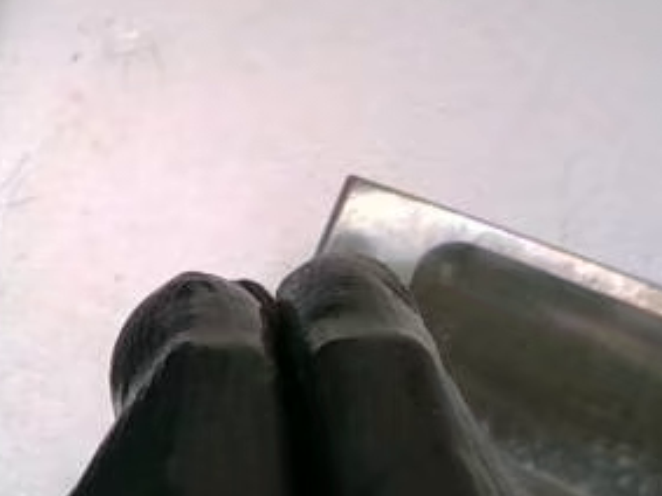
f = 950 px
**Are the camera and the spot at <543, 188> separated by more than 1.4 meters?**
no

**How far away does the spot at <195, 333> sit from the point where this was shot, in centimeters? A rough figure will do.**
The camera is 8 centimeters from the spot at <195, 333>.

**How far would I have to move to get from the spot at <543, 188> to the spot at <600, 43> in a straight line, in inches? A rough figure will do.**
Straight line: 4 inches.

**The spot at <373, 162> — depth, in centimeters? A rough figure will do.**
Maybe 72 centimeters.

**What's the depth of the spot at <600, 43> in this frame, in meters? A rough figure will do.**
About 0.70 meters.

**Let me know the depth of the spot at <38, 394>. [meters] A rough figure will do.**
The spot at <38, 394> sits about 0.74 meters away.

